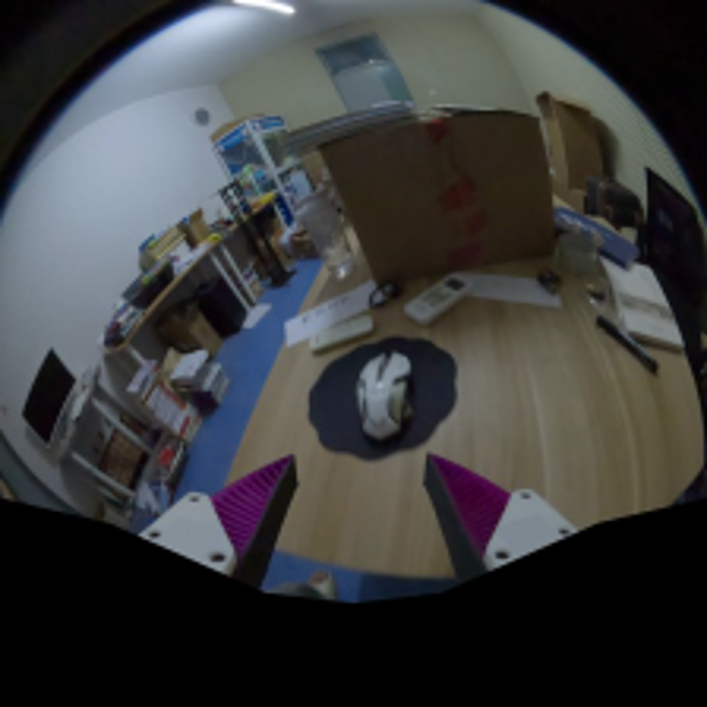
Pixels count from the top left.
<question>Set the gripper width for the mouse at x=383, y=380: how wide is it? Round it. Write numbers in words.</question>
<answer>six centimetres</answer>
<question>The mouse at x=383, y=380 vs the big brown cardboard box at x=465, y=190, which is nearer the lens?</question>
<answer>the mouse</answer>
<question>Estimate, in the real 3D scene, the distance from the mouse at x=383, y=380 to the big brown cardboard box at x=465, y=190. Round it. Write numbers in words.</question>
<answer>thirty-six centimetres</answer>
